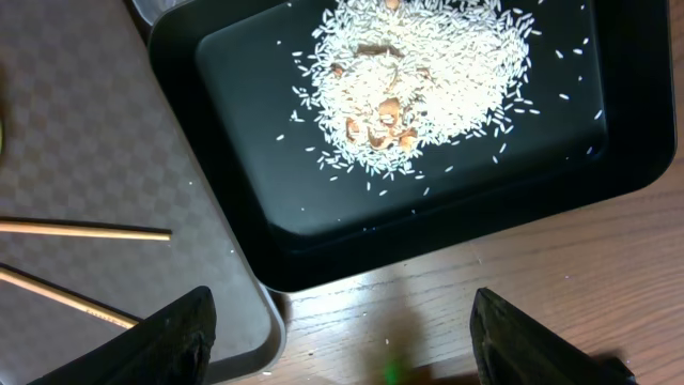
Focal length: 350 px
Input: The gripper needs to line up with the chopstick @ 19,281; what side-to-side move does that take (inches)?
Output: left: 10.6 inches
